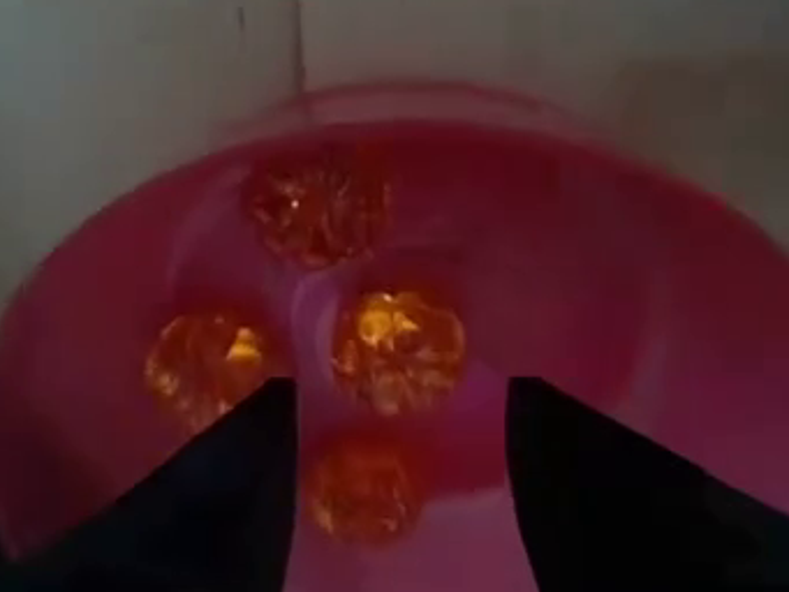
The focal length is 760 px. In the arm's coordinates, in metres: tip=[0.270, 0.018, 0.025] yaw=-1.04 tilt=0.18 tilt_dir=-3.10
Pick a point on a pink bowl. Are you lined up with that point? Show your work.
Pink bowl: pixel (625, 290)
Where the gripper would land: (393, 307)
Offset right in the image ≈ 0.040 m
Offset up in the image ≈ 0.002 m
Image right, in the arm's axes = (cos(yaw), sin(yaw)) = (cos(-1.04), sin(-1.04)) = (0.506, -0.862)
Image up, in the arm's axes = (-sin(yaw), cos(yaw)) = (0.862, 0.506)
Move = offset right × image right + offset up × image up = 0.040 × (0.506, -0.862) + 0.002 × (0.862, 0.506) = (0.022, -0.033) m
Goal = tip + move = (0.270, 0.018) + (0.022, -0.033) = (0.292, -0.015) m
Distance to move = √(0.022² + (-0.033)²) = 0.040 m
Lined up (within 0.02 m)? 0.040 ≥ 0.02, so no
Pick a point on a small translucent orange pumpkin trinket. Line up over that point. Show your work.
Small translucent orange pumpkin trinket: pixel (399, 348)
Where the gripper would land: (393, 307)
Offset right in the image ≈ 0.001 m
Offset up in the image ≈ -0.008 m
Image right, in the arm's axes = (cos(yaw), sin(yaw)) = (cos(-1.04), sin(-1.04)) = (0.506, -0.862)
Image up, in the arm's axes = (-sin(yaw), cos(yaw)) = (0.862, 0.506)
Move = offset right × image right + offset up × image up = 0.001 × (0.506, -0.862) + (-0.008) × (0.862, 0.506) = (-0.006, -0.005) m
Goal = tip + move = (0.270, 0.018) + (-0.006, -0.005) = (0.264, 0.013) m
Distance to move = √((-0.006)² + (-0.005)²) = 0.008 m
Already lined up (within 0.02 m)? 0.008 < 0.02, so yes
